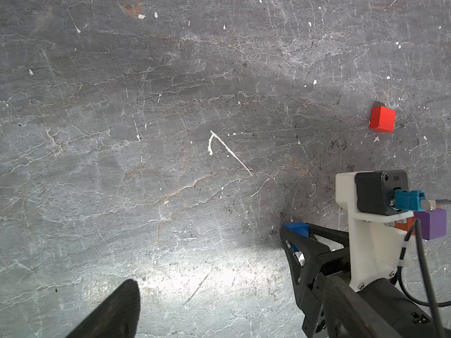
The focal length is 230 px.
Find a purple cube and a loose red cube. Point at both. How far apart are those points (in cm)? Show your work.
Purple cube: at (432, 223), depth ≈ 25.8 cm
Loose red cube: at (382, 119), depth ≈ 32.8 cm
Offset in the image plane ≈ 12.1 cm
Depth offset = 32.8 - 25.8 = 7.0 cm
Distance = sqrt(offset in the image plane^2 + depth offset^2) = sqrt(12.1^2 + 7.0^2) = 14.0 cm
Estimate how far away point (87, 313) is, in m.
0.224
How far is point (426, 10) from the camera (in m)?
0.376
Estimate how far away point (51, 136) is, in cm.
20.9
